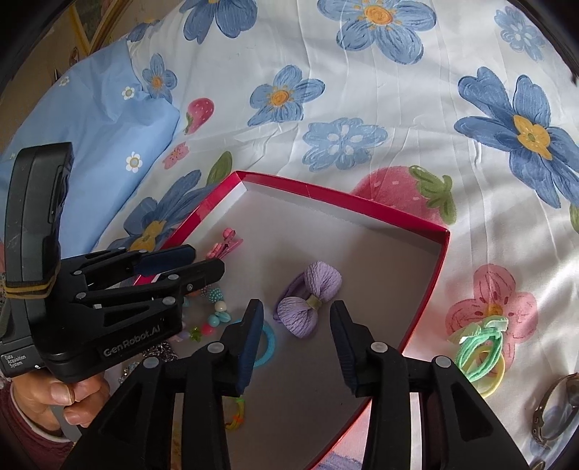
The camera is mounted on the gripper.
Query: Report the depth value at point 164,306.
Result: The camera sees point 164,306 at a depth of 9.0 centimetres.
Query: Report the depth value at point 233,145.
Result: The camera sees point 233,145 at a depth of 33.9 centimetres.
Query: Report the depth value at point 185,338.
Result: The camera sees point 185,338 at a depth of 15.7 centimetres.
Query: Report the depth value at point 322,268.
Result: The camera sees point 322,268 at a depth of 13.6 centimetres.
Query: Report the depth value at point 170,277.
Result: The camera sees point 170,277 at a depth of 11.9 centimetres.
